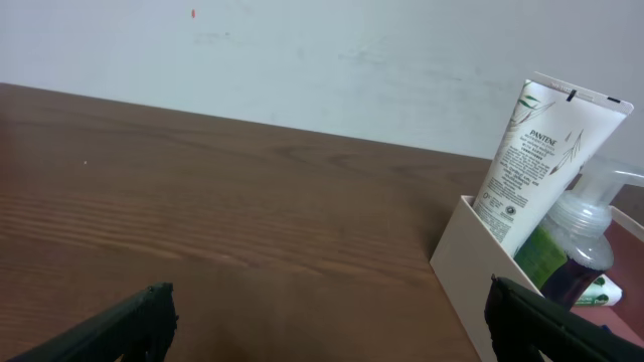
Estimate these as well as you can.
The gripper's remaining advance to be level with the green label at pixel (539, 257) is 15.0 cm.
Laterally, the green label at pixel (539, 257) lies away from the gripper tips by 18.6 cm to the right.
In the end effector's frame, the white tube at pixel (567, 117)'s up/down displacement from the approach line is 1.0 cm up.
In the pointing direction, the distance still to close between the jaws and the white tube at pixel (567, 117) is 16.4 cm.
The sideways correction needed to align the end effector with the white tube at pixel (567, 117) is 17.9 cm to the right.
